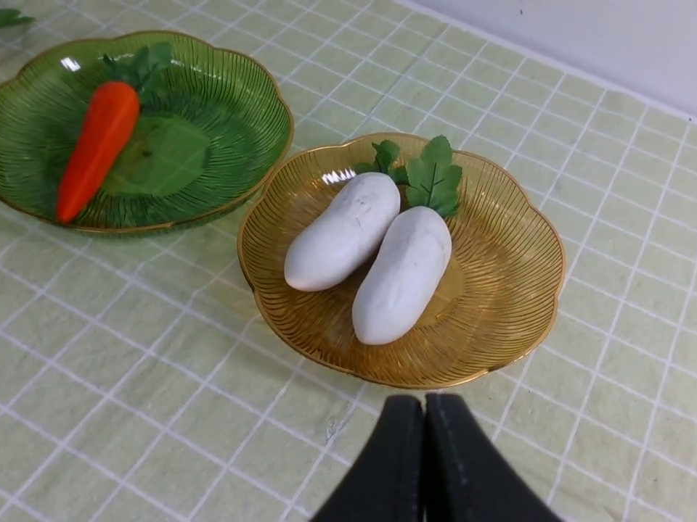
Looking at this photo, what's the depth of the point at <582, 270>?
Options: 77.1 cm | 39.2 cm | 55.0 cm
55.0 cm
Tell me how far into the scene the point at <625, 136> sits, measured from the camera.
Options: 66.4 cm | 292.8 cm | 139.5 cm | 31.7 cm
66.4 cm
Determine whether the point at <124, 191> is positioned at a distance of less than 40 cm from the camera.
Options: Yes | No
No
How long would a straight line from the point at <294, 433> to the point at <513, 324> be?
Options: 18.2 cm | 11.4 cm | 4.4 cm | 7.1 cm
18.2 cm
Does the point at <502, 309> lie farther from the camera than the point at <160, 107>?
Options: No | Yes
No
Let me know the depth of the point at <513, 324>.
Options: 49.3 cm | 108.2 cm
49.3 cm
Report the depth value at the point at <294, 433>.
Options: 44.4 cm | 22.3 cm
44.4 cm
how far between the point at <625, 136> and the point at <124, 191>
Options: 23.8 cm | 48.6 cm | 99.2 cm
48.6 cm
